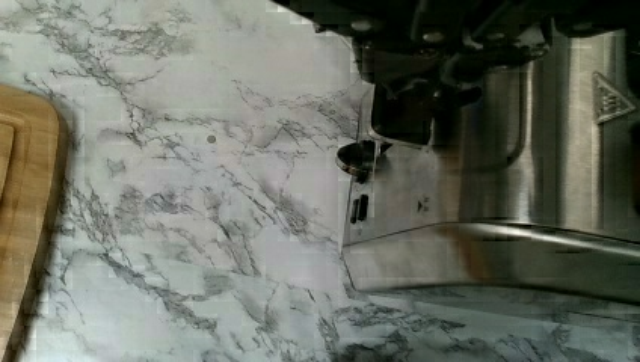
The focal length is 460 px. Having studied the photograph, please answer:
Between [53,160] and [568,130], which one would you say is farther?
[53,160]

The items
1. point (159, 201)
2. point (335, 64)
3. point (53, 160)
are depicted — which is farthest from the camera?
point (335, 64)

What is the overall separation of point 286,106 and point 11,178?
18.1cm

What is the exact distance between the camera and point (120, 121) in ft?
1.043

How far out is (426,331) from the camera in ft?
1.099

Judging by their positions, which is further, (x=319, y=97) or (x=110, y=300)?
(x=319, y=97)

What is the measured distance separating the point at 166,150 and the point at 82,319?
11.8 cm

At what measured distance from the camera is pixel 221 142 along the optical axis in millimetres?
331

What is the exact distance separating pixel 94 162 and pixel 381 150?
18.9 centimetres

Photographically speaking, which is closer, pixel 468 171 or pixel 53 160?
pixel 468 171

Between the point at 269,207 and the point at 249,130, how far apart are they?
0.058 meters

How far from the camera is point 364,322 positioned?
0.326m

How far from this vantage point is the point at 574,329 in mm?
362

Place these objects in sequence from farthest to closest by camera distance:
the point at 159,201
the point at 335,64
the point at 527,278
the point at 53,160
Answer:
the point at 335,64 → the point at 159,201 → the point at 53,160 → the point at 527,278

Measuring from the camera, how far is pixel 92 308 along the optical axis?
0.290 metres

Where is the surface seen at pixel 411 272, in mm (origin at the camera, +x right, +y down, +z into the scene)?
(39, 45, 218)

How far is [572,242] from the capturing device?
0.167 m

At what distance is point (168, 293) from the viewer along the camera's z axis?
0.301 meters

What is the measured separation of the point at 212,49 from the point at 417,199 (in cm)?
21.3

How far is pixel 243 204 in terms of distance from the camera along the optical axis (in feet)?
1.069

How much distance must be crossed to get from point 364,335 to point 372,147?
134 mm

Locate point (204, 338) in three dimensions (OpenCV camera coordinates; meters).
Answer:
(-0.079, 0.105, 0.300)

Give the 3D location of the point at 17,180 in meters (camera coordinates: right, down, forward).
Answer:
(-0.186, 0.003, 0.281)
